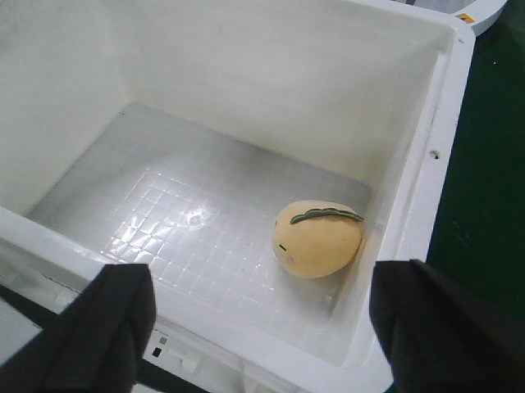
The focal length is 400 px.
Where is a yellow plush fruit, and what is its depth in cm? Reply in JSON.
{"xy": [316, 239], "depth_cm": 35.7}
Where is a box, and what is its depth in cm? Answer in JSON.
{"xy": [165, 123], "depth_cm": 50.9}
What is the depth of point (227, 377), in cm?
32.3
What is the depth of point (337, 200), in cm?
45.1
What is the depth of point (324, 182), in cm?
46.3
